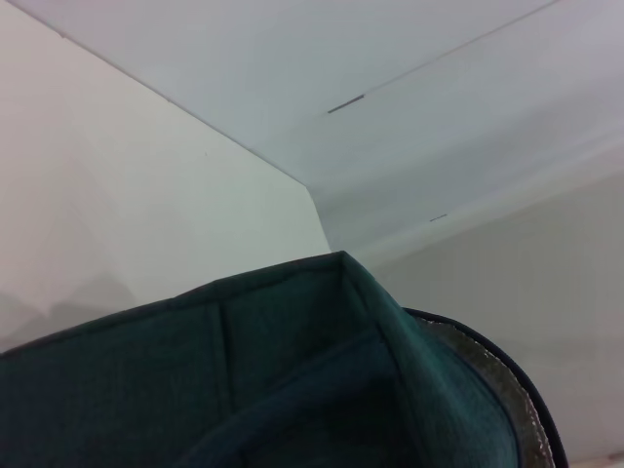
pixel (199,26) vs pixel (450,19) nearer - pixel (199,26)
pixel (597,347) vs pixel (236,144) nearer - pixel (236,144)
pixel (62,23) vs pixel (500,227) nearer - pixel (62,23)
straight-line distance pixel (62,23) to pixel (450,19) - 33.3 centimeters
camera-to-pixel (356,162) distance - 83.4 centimeters
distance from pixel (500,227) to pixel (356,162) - 80.8 centimeters
